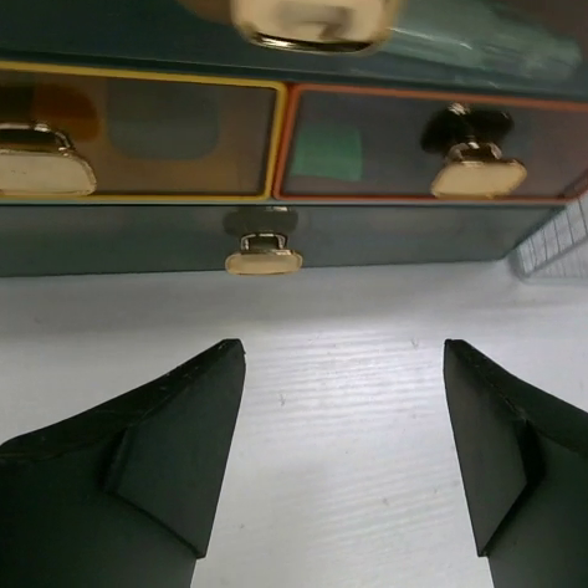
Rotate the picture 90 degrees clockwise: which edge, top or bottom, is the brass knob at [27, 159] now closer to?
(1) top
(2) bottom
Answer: 1
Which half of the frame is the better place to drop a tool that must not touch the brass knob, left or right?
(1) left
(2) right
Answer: 2
